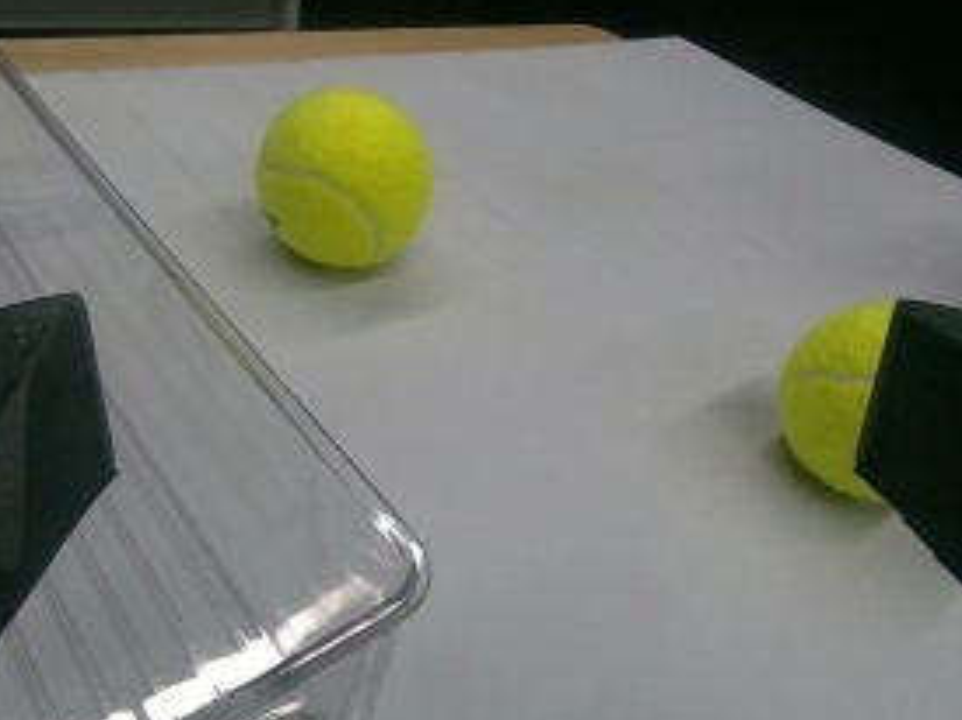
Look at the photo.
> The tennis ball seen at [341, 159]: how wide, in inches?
That'd be about 2.5 inches.
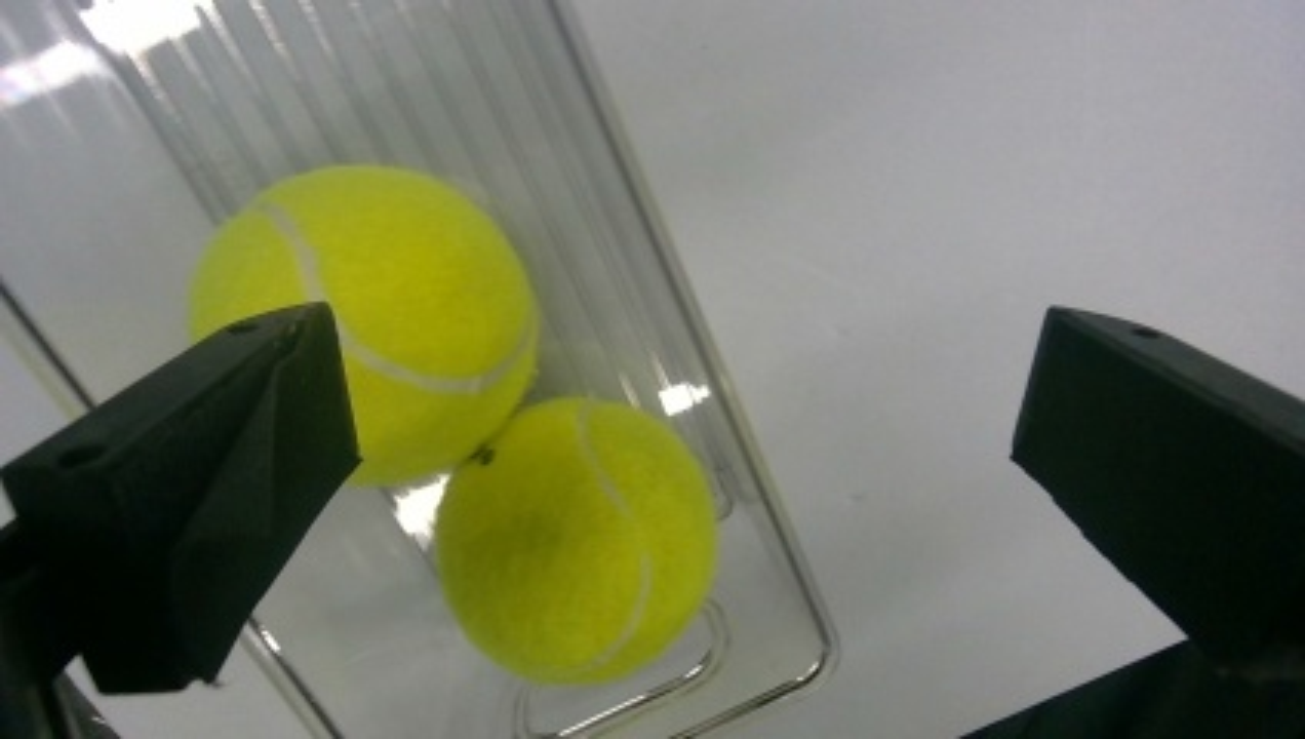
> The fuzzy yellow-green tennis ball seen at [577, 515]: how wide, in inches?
That'd be about 2.5 inches.
